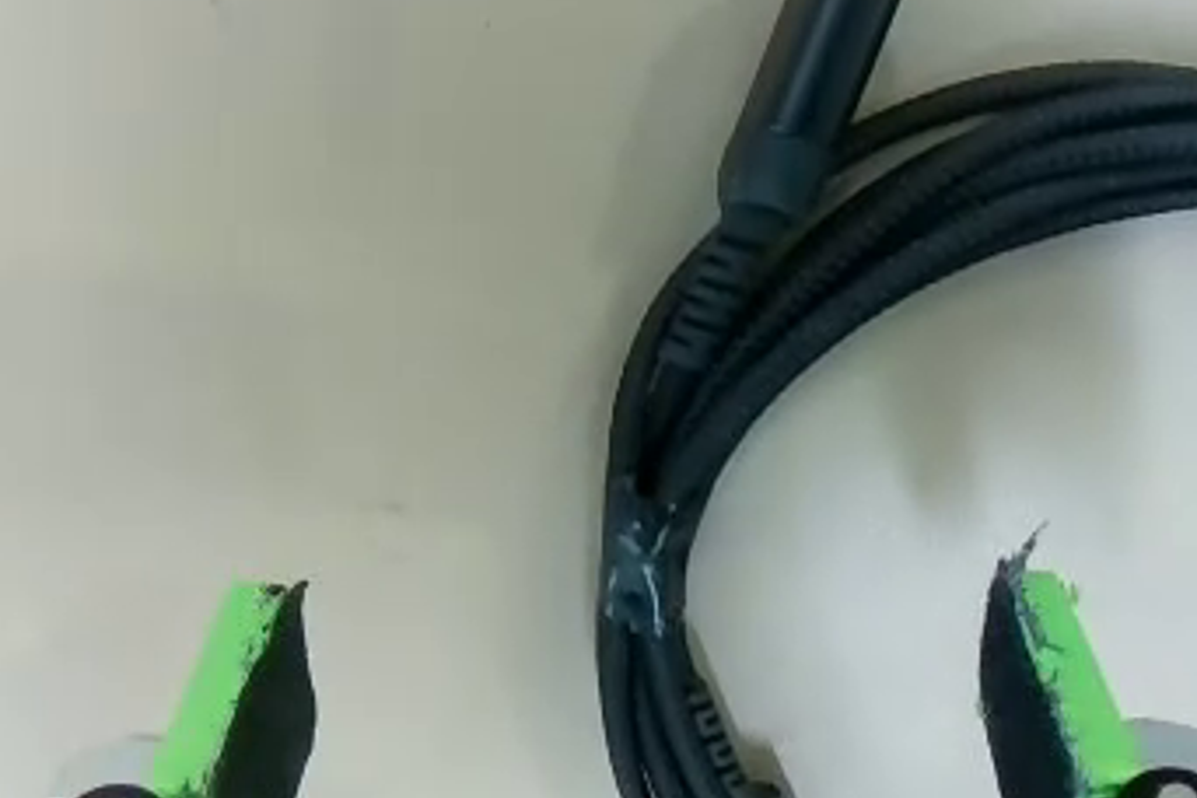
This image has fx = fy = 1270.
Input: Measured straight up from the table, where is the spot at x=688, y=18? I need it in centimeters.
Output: 0.0
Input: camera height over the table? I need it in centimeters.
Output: 16.2
